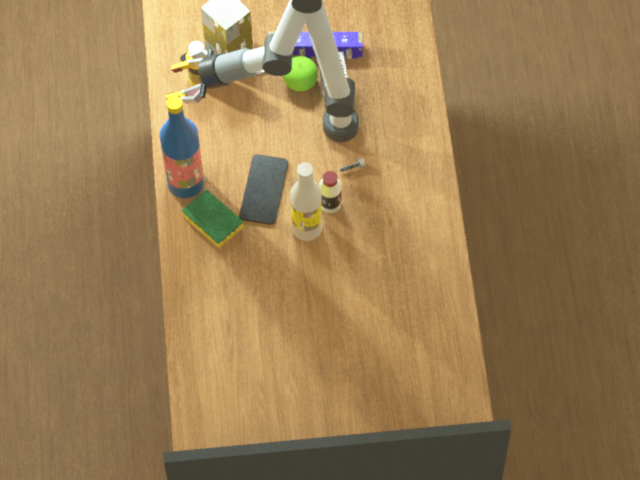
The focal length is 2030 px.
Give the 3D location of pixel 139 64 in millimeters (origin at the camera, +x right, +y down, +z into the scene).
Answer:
(-467, -454, 5254)

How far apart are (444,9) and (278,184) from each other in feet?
4.536

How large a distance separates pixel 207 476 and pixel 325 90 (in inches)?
34.28

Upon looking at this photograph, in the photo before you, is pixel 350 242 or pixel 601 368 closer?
pixel 350 242

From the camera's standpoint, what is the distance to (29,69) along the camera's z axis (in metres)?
5.251

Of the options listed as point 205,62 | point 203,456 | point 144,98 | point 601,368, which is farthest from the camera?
point 144,98

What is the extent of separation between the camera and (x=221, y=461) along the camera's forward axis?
3.674m

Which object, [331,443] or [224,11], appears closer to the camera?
[331,443]

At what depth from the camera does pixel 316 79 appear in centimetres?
418.9

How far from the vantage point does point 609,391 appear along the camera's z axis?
15.744 feet

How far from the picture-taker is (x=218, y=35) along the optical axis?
4129mm

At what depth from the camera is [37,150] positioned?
5134mm

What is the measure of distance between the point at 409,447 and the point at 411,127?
76.9 cm

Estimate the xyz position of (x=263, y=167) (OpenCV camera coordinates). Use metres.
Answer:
(-0.115, -0.147, 4.119)

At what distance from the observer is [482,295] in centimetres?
492.4

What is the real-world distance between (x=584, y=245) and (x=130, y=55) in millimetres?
1274

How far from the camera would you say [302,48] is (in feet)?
13.849

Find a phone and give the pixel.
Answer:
(263, 189)

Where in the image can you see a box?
[226, 26]
